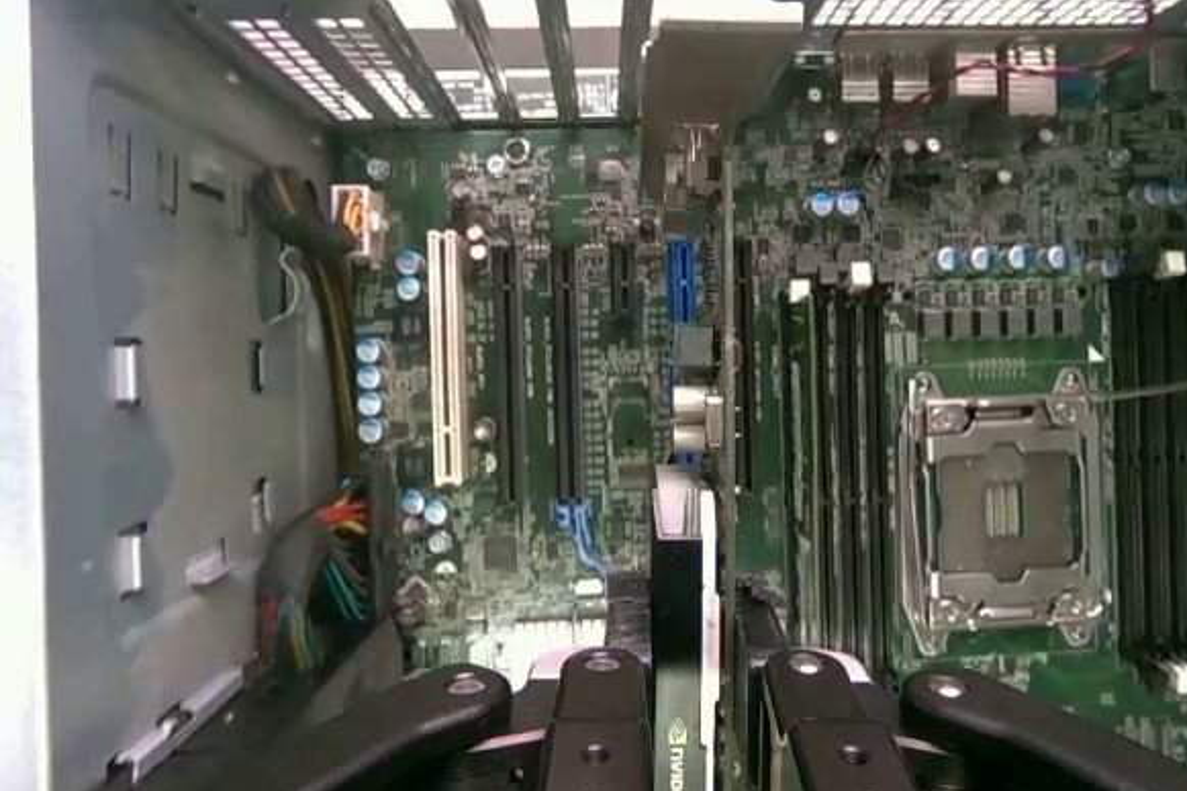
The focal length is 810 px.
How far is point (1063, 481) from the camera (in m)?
0.297
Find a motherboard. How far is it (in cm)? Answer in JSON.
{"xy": [955, 295], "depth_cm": 29.6}
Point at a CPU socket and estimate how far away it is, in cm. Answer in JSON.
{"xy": [1002, 485], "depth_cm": 29.5}
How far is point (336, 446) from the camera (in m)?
0.279
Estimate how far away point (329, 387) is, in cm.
27.7
